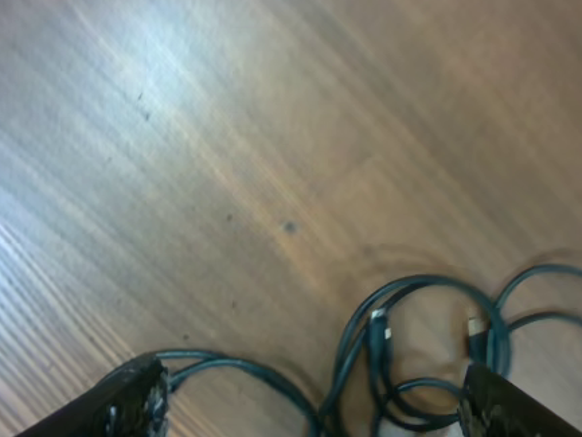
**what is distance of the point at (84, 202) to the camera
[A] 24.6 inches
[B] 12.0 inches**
B

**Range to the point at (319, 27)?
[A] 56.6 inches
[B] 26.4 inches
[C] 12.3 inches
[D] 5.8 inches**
C

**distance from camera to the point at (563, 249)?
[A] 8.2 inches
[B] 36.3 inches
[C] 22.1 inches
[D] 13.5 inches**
D

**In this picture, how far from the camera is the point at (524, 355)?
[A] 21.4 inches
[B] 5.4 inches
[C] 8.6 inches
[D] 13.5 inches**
D

